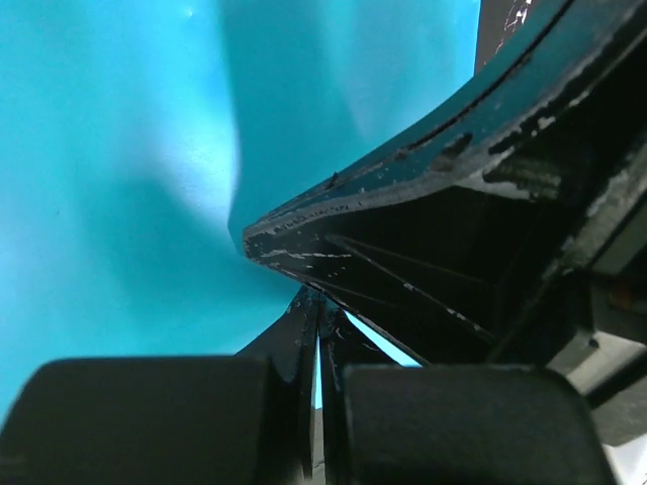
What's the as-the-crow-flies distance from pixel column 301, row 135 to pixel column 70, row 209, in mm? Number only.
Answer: 70
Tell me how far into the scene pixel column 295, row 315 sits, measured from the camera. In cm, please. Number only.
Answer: 11.0
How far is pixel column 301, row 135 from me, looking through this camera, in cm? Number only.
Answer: 13.0
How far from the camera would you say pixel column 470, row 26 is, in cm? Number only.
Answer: 15.0
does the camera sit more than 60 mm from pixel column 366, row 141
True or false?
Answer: True
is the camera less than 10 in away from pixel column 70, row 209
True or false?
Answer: True
